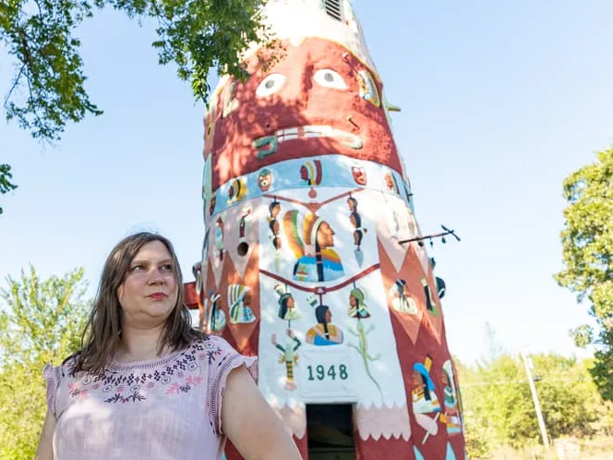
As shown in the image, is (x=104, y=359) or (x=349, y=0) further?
(x=349, y=0)

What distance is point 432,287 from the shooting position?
1251 cm

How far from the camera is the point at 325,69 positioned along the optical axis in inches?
512

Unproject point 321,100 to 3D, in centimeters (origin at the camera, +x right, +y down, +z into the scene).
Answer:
(26, -285, 1264)

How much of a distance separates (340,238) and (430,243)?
2.28 metres

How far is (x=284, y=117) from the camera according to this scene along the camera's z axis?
12467 millimetres

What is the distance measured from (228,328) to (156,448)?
31.5 ft

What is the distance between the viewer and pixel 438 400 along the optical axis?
11.3m

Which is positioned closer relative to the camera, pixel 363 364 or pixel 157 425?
pixel 157 425

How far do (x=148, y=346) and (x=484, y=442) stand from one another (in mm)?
32299

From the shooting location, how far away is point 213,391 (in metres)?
2.12

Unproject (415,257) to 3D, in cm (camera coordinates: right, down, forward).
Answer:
(209, 50, 1218)

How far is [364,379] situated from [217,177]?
536 cm

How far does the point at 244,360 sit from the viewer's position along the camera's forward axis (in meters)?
2.23

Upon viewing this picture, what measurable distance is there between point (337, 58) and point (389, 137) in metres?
2.14

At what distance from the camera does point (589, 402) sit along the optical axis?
43936mm

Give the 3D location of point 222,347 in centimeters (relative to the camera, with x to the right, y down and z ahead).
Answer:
(-34, 44, 223)

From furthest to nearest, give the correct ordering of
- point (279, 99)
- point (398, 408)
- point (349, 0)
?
point (349, 0) → point (279, 99) → point (398, 408)

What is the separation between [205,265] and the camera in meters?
12.9

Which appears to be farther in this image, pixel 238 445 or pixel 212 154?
pixel 212 154

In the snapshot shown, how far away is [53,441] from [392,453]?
9.20m

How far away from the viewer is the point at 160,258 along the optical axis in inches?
91.7

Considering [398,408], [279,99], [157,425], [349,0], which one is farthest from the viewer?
[349,0]
